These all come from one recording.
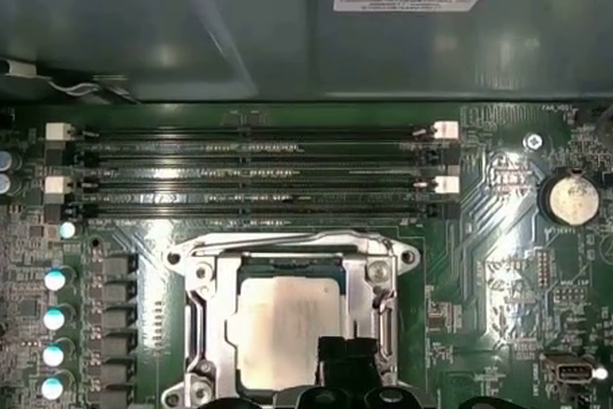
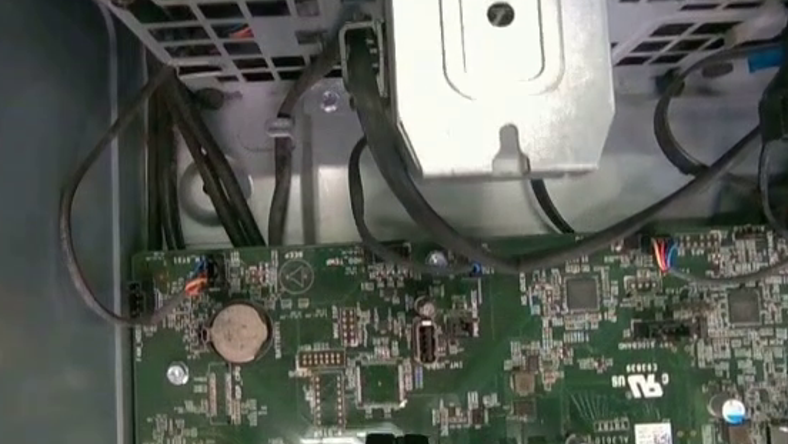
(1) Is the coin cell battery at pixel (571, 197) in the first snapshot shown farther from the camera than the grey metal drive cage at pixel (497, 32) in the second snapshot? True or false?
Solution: true
